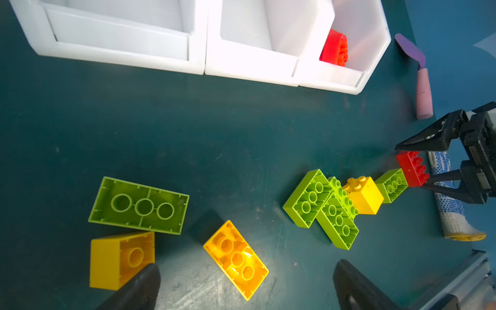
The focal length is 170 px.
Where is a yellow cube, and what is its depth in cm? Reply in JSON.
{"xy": [364, 193], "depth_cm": 23.2}
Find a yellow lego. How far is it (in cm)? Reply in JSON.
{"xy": [121, 253], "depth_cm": 12.2}
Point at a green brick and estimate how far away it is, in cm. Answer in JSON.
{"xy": [130, 204], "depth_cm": 13.6}
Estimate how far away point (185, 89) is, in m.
0.188
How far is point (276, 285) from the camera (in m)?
0.195
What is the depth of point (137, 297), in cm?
7.1
